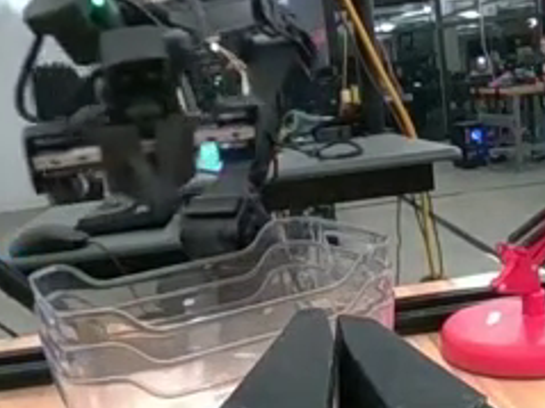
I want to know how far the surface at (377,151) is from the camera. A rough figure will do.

122 cm.

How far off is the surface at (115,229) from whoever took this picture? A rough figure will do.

117 cm.

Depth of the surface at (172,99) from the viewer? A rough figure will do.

57 cm.

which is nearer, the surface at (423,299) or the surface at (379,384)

The surface at (379,384).

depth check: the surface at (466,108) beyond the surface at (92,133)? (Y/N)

Y.

